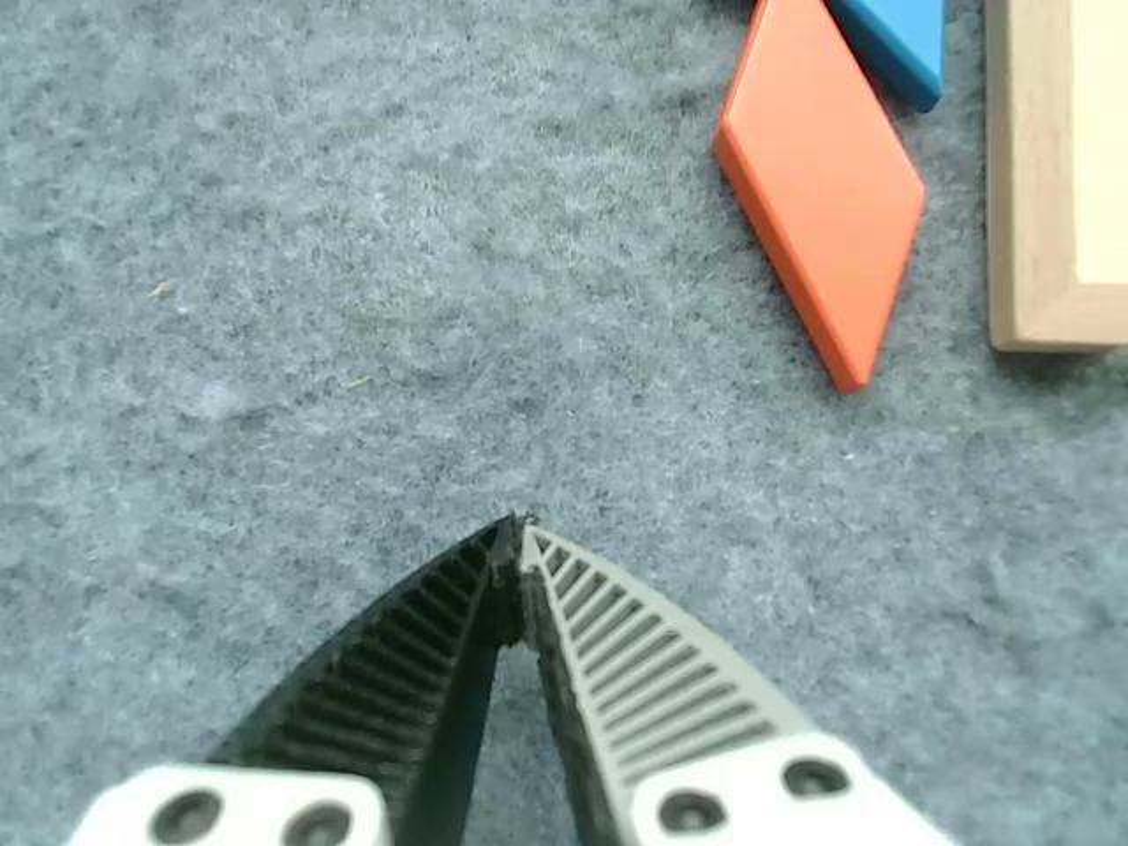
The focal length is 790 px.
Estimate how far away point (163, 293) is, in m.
0.143
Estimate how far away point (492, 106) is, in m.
0.141
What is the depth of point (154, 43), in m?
0.148
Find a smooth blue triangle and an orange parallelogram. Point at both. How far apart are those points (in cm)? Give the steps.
Smooth blue triangle: at (894, 36), depth ≈ 12.9 cm
Orange parallelogram: at (829, 185), depth ≈ 12.7 cm
Offset across the image ≈ 2.7 cm
Depth offset = 12.9 - 12.7 = 0.2 cm
Distance = sqrt(offset across the image^2 + depth offset^2) = sqrt(2.7^2 + 0.2^2) = 2.7 cm
